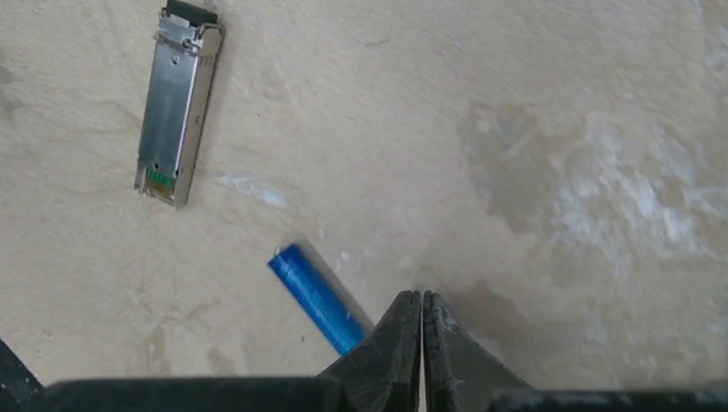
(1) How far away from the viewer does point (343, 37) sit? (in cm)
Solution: 14.8 cm
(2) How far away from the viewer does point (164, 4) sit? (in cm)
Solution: 16.0 cm
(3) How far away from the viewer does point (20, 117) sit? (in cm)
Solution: 18.3 cm
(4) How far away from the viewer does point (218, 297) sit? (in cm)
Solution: 17.9 cm
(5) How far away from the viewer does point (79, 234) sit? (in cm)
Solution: 18.8 cm
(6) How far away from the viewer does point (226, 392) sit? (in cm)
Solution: 3.4 cm
